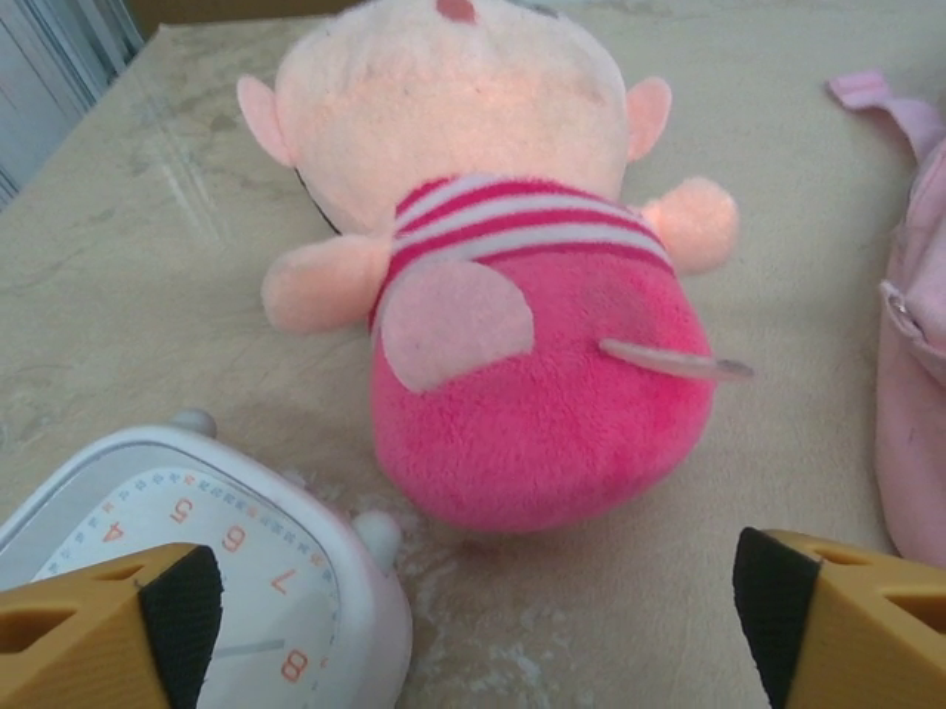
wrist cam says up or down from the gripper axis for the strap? Camera frame says up.
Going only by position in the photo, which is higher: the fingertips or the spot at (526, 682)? In the photo, the fingertips appear higher than the spot at (526, 682).
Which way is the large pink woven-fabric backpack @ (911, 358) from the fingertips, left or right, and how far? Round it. Should be 13 centimeters right.
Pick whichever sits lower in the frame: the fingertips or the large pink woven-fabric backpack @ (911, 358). The fingertips are lower in the frame.
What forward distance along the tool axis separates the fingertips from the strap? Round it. 25 centimeters or so.
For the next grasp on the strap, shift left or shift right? Right!
